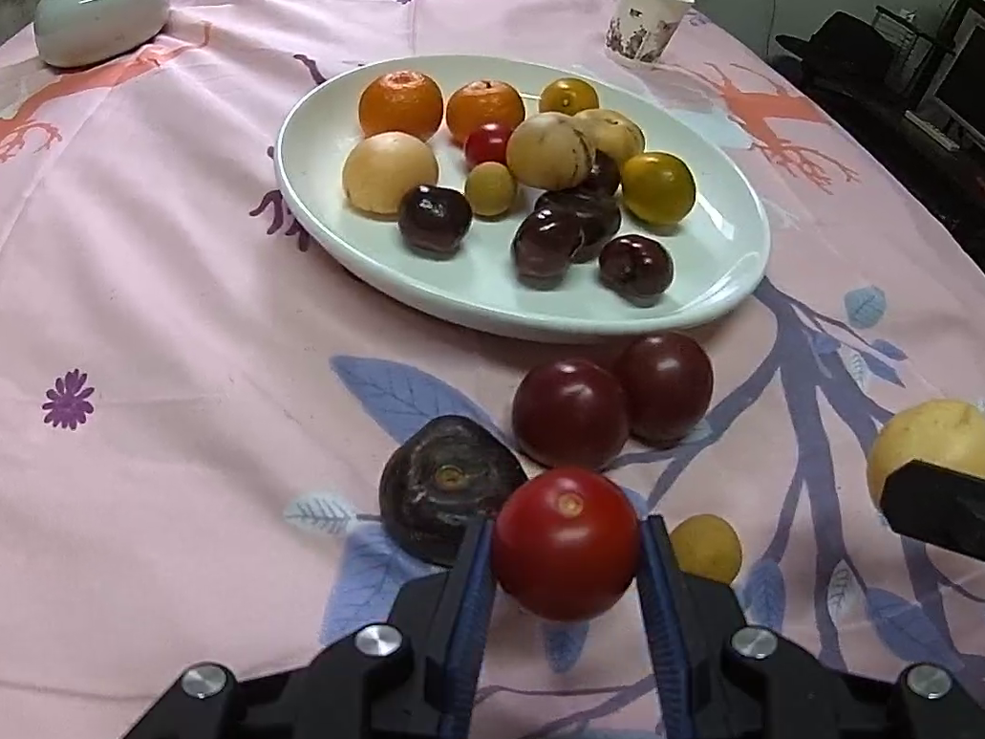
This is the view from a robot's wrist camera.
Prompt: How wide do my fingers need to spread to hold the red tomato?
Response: 3.1 cm

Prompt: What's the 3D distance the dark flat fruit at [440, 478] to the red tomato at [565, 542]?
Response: 6.8 cm

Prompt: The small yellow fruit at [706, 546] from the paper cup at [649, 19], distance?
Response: 47.2 cm

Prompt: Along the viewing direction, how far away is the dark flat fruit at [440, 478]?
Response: 16.9 cm

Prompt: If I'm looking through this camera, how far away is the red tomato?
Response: 11.1 cm

